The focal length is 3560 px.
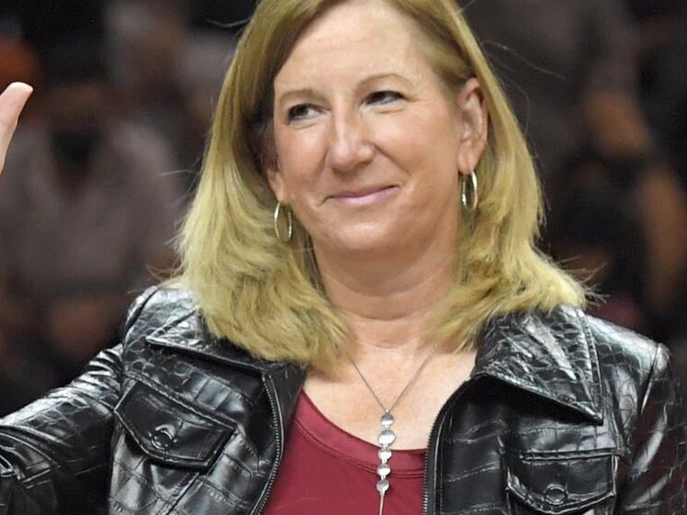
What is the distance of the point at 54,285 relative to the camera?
36.3 ft

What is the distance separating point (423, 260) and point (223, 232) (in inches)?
12.5

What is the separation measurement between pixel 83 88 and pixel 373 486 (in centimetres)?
680

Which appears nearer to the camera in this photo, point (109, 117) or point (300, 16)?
point (300, 16)

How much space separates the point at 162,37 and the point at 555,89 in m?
2.69

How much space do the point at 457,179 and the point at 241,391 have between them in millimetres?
522

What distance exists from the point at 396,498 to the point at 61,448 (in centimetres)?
45

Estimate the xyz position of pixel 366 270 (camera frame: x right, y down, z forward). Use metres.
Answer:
(0.03, 0.02, 4.95)

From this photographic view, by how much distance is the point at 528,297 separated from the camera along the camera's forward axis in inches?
194

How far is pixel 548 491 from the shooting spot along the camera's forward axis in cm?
447

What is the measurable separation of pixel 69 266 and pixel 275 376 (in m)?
6.41

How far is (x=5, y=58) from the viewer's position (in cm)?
1230

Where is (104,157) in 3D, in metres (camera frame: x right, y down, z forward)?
(-0.76, -0.32, 11.38)

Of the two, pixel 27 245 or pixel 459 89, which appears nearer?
pixel 459 89

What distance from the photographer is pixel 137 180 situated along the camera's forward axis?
11335mm

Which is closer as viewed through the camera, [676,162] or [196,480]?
[196,480]

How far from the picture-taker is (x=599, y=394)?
15.2 feet

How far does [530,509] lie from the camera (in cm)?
446

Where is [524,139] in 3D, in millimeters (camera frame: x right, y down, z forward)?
(268, -173, 5270)

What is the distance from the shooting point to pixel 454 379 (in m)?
4.83

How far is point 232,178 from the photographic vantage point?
5159mm
